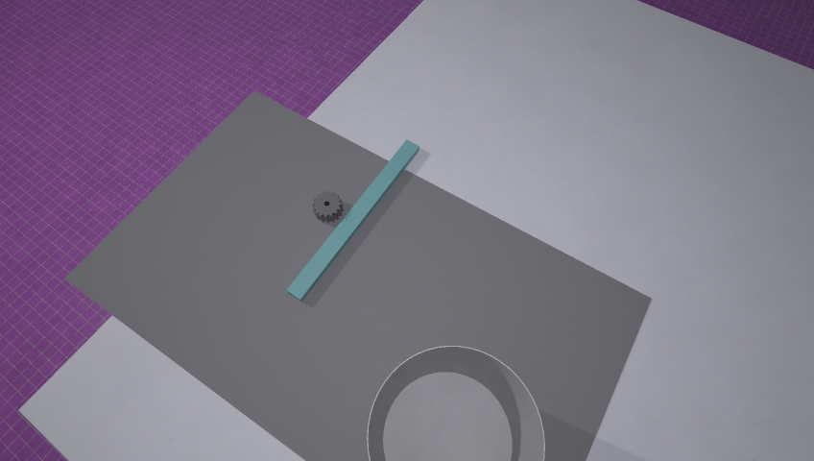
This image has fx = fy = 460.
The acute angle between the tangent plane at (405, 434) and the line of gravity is 90°.
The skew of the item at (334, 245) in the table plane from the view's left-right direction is 57°.
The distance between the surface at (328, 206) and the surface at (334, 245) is 58 millimeters.
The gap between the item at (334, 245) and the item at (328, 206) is 9 millimeters.
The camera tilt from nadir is 26°.
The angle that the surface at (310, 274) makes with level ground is 0°.
